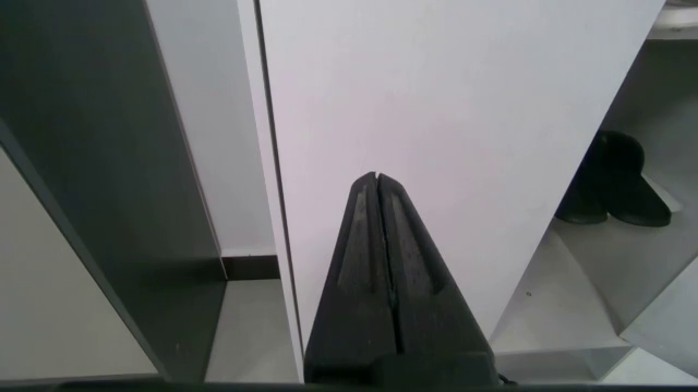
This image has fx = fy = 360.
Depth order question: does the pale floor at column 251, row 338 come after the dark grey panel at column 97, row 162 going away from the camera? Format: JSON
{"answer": true}

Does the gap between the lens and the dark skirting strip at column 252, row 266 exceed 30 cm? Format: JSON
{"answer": true}

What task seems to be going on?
The gripper seems to be near a shoe cabinet, perhaps to handle its door or the footwear inside.

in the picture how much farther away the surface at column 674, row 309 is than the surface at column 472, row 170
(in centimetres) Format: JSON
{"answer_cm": 15.6}

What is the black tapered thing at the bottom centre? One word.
Gripper

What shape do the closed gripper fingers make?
Together they form a narrow shape that tapers to a blunt tip.

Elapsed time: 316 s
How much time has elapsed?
316 seconds

